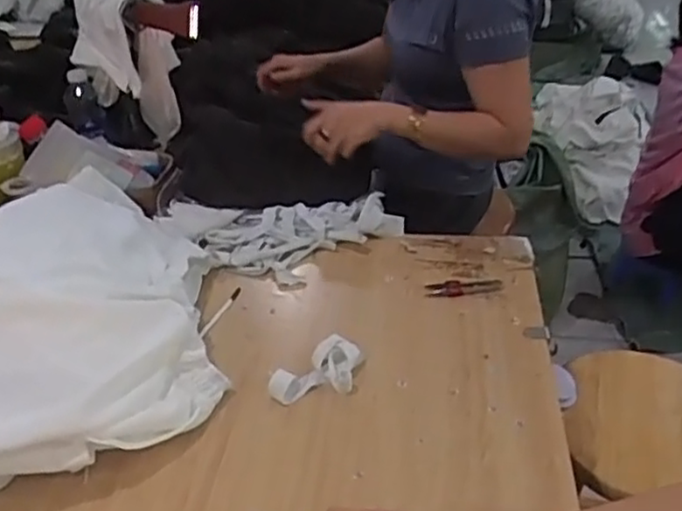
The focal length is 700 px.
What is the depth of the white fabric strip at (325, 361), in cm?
81.2
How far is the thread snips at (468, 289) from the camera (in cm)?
94.6
